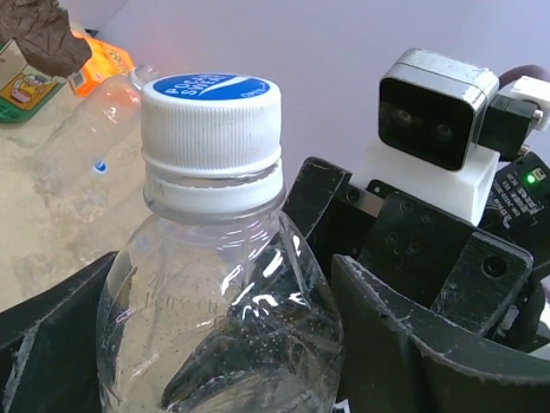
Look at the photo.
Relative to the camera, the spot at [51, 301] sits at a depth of 10 cm.
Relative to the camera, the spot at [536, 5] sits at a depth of 66 cm.
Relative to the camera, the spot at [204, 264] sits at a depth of 10 cm.
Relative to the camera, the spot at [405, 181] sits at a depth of 21 cm.
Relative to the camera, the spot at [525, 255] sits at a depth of 17 cm.
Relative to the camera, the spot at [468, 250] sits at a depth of 18 cm.
